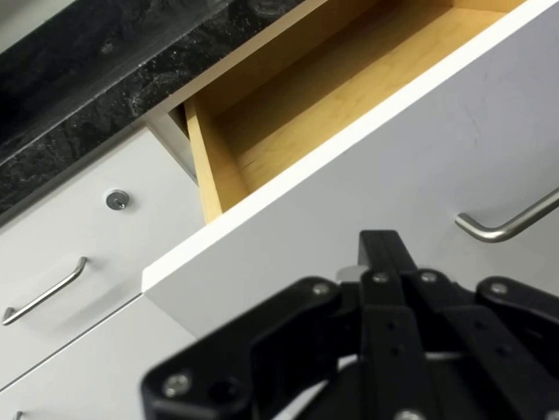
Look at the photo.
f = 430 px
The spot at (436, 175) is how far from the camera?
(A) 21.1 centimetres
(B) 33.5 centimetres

A

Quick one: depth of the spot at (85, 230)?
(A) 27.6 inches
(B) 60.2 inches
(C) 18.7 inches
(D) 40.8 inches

C

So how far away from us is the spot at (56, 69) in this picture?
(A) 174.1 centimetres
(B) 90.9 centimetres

B

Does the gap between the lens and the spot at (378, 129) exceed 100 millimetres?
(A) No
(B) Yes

B

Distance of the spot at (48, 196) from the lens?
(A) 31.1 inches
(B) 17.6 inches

B

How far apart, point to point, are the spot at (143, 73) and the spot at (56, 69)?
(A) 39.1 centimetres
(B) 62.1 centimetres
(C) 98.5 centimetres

B

